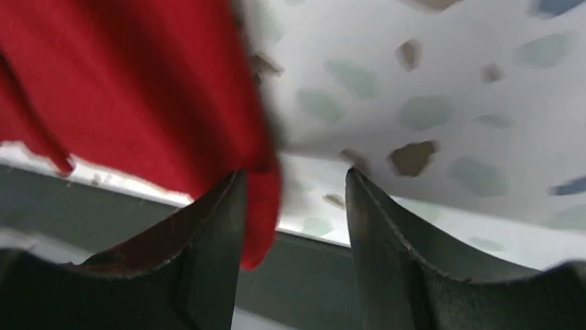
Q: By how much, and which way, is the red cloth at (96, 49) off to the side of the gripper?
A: Left by 6.3 centimetres
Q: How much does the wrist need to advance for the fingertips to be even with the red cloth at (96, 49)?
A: 2.1 centimetres
